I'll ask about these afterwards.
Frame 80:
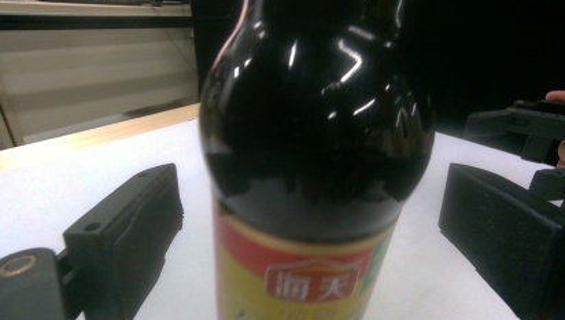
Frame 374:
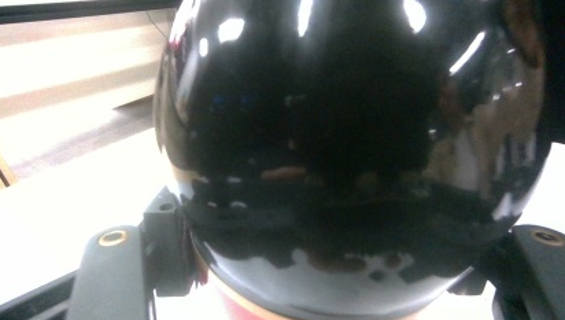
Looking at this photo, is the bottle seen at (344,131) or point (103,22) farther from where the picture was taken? point (103,22)
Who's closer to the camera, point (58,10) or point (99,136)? point (58,10)
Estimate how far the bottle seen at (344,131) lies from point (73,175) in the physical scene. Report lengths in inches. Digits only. 14.0
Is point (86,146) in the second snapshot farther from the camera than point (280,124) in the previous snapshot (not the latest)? yep
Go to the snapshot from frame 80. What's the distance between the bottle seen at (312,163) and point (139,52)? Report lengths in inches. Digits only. 66.5
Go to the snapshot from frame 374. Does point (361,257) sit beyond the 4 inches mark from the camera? nope
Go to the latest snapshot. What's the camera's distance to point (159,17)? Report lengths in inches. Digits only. 56.4
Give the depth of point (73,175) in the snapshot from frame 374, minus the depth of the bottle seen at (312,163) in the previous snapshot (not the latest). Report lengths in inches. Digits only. 10.0
